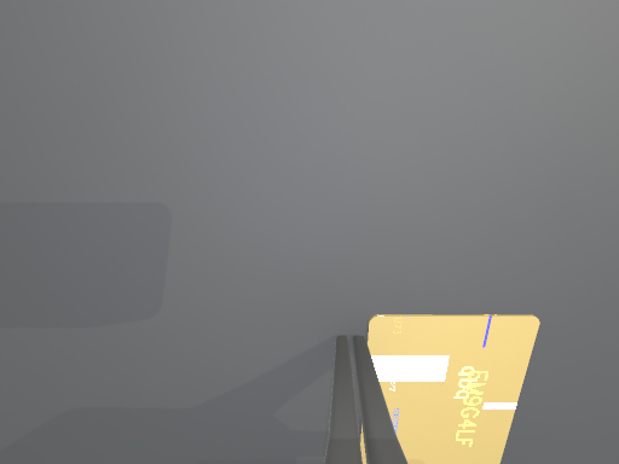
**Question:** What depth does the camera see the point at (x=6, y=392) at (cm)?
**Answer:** ~12.7 cm

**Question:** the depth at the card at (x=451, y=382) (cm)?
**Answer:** ~12.3 cm

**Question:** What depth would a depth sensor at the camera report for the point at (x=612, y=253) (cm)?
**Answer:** ~10.6 cm

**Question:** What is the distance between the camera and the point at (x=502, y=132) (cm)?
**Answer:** ~9.3 cm

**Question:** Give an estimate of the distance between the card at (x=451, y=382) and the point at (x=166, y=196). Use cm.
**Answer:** ~11.0 cm

